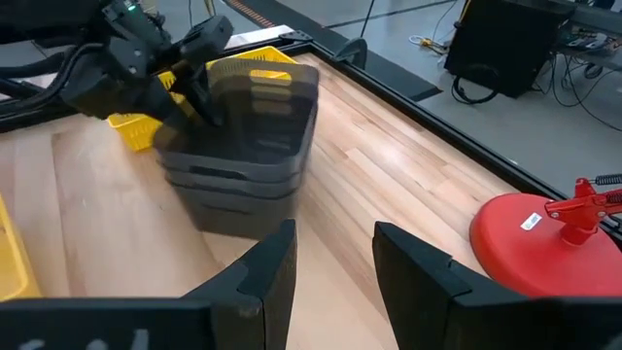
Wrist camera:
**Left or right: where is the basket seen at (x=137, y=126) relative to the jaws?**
Should be left.

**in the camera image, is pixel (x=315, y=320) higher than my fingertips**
No.

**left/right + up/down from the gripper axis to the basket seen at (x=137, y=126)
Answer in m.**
Go 0.252 metres left and 0.032 metres down.

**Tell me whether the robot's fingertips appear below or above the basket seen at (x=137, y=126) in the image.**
In the image, the robot's fingertips are below the basket seen at (x=137, y=126).

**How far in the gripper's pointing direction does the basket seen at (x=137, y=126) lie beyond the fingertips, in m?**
Something like 0.339 metres.

